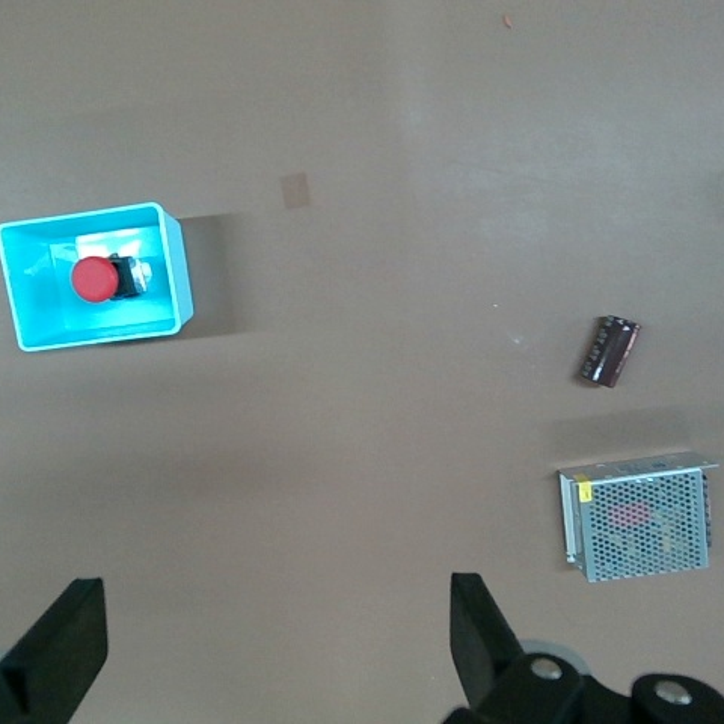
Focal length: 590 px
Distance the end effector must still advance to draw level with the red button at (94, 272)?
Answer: 33.0 cm
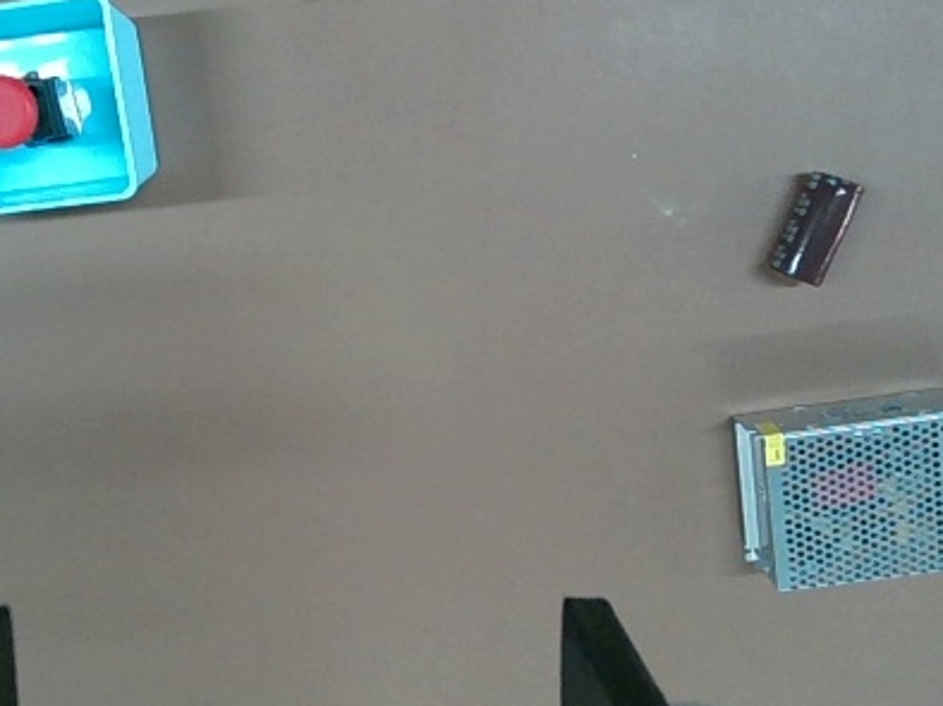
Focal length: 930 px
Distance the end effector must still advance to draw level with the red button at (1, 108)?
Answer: 33.2 cm
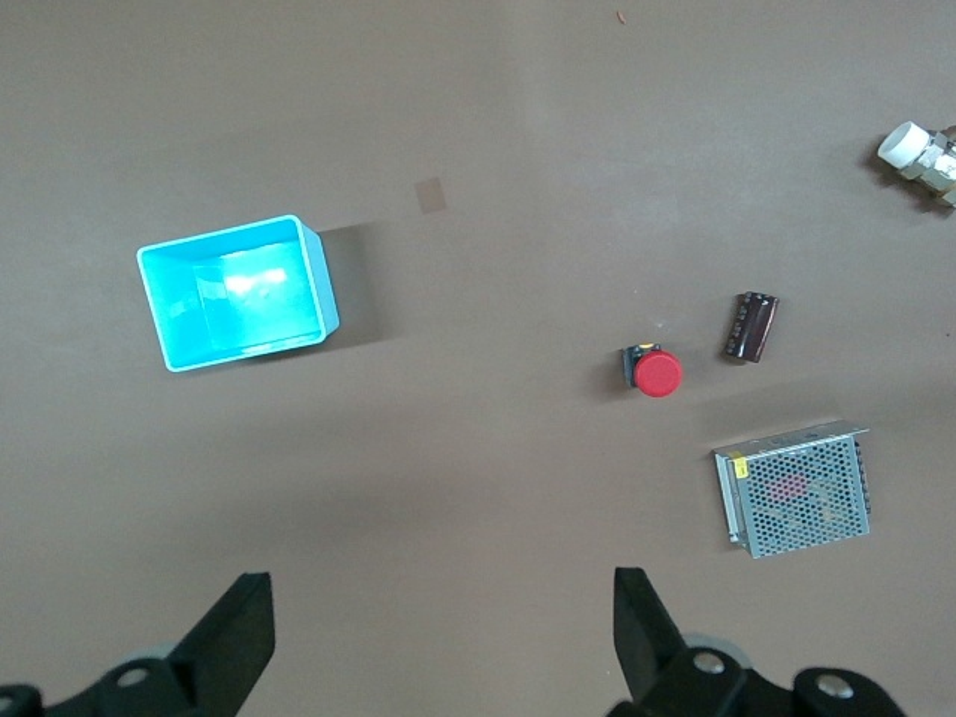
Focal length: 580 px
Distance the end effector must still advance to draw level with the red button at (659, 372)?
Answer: 31.9 cm
